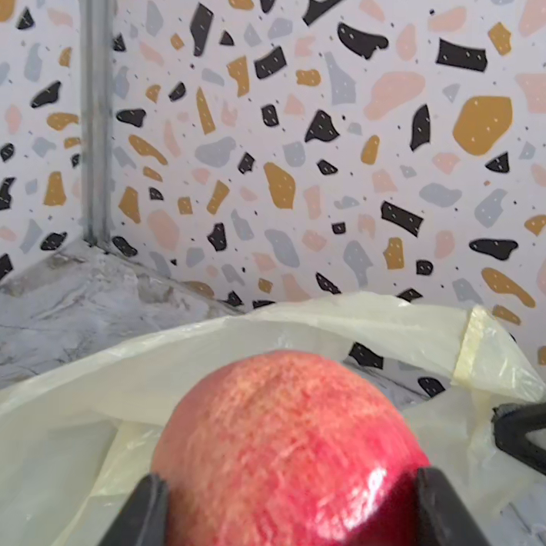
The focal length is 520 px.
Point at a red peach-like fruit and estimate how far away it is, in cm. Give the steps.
Position in the image: (287, 446)
Edges: (168, 499), (415, 499)
Span in pixels = 415 - 168 = 247 px
Actual span ≈ 4.1 cm
Distance from the camera = focal length · actual span / span in pixels = 520 · 4.1 / 247 = 8.6 cm
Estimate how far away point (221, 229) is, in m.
0.73
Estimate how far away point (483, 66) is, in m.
0.54
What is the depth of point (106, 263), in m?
0.72
